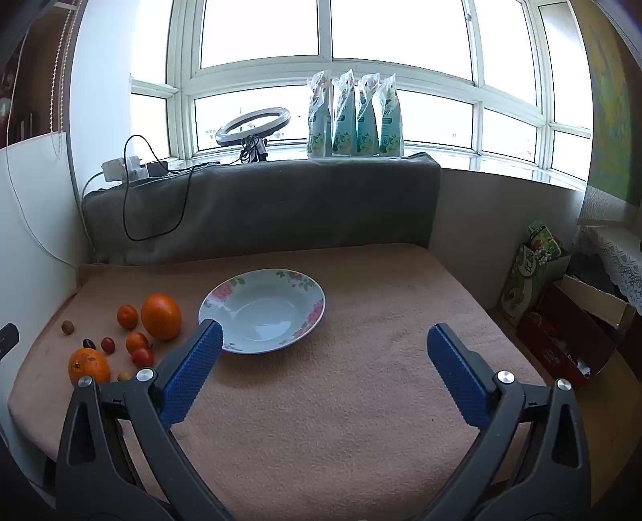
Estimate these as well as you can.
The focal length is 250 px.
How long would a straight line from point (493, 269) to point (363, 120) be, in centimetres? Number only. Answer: 55.5
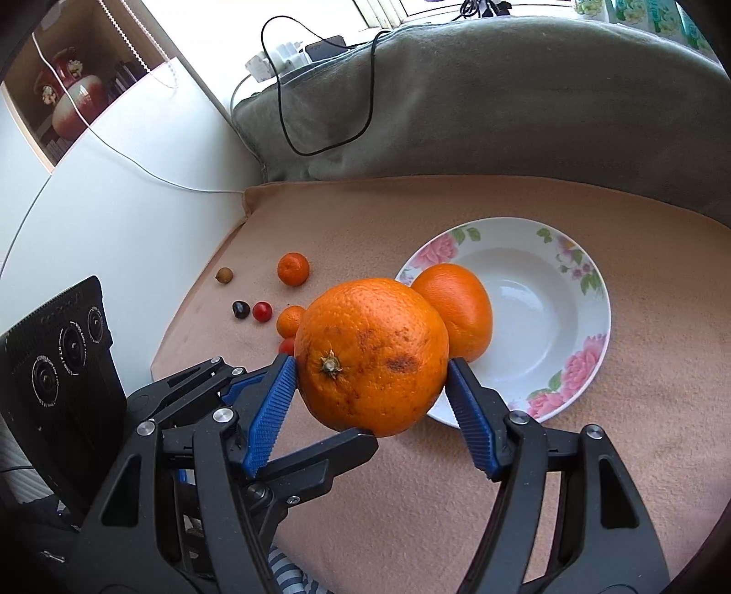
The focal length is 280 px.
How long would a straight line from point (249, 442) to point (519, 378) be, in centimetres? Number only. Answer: 18.0
